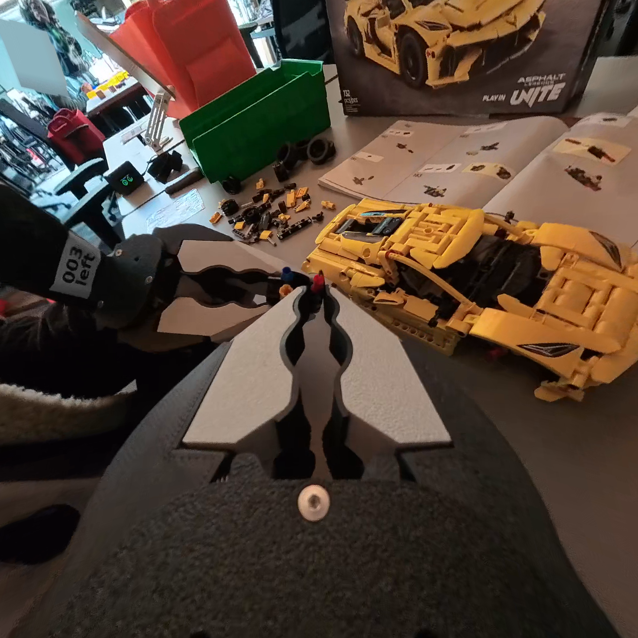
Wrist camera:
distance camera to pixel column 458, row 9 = 13.5 inches
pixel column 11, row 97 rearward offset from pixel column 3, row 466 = 110.7 inches
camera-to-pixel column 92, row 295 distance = 7.5 inches
